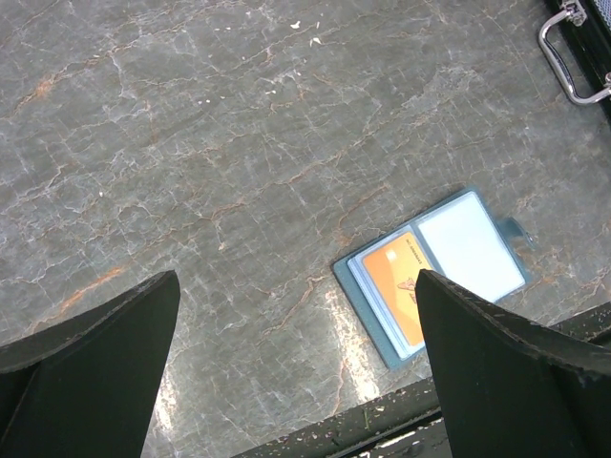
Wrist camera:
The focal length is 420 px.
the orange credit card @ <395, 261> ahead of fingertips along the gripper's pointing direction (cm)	12.7
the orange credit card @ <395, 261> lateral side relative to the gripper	right
